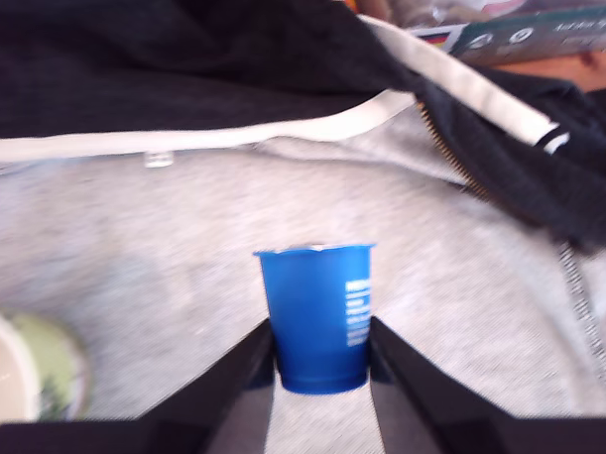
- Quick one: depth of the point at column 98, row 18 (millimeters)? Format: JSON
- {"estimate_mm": 210}
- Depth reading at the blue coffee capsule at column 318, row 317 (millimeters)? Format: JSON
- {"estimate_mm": 104}
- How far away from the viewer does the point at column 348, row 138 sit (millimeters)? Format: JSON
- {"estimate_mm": 243}
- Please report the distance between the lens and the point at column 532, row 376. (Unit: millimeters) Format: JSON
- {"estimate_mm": 258}
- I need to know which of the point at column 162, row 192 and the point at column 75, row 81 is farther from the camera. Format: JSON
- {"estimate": "point at column 162, row 192"}
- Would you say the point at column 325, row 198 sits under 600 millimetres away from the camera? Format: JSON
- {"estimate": true}
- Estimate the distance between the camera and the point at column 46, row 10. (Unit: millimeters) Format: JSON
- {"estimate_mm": 198}
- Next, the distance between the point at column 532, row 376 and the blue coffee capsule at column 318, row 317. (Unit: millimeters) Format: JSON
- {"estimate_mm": 210}
